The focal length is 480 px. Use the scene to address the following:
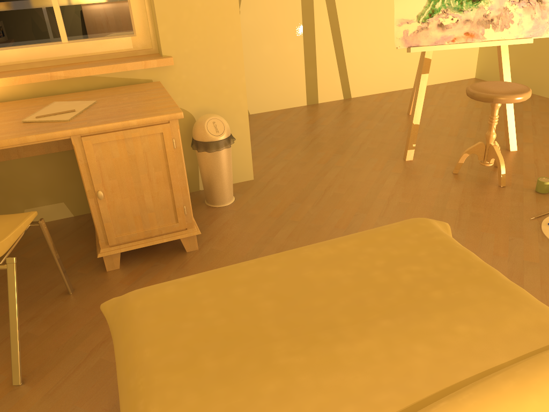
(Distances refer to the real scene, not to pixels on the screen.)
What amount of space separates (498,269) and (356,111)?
2496mm

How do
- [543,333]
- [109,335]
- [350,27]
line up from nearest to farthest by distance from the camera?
[543,333] → [109,335] → [350,27]

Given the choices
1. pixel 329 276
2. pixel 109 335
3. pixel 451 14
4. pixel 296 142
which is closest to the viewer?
pixel 329 276

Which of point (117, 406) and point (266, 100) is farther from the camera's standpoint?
point (266, 100)

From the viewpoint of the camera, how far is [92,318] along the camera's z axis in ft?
6.52

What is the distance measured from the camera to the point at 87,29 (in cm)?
257

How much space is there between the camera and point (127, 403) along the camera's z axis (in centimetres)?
112

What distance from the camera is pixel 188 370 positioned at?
3.77 feet

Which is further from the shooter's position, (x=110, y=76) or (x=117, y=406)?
(x=110, y=76)

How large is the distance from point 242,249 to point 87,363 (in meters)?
0.90

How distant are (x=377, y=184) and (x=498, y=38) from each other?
3.97 feet

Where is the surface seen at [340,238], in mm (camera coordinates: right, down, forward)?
(229, 112, 1645)

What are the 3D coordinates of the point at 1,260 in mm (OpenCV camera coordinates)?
(-986, 199, 1719)

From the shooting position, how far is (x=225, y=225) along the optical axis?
2.62 m

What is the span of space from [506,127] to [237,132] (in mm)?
1862

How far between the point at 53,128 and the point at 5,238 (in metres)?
0.51

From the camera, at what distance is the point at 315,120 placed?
4168 millimetres

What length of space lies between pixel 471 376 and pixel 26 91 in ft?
7.92

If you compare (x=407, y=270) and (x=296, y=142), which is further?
(x=296, y=142)

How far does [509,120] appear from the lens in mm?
3248

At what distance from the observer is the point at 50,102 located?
2.35 m

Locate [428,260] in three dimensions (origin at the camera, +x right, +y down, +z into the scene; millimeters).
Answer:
(483, 172, 1490)

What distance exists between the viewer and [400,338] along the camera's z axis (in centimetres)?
120
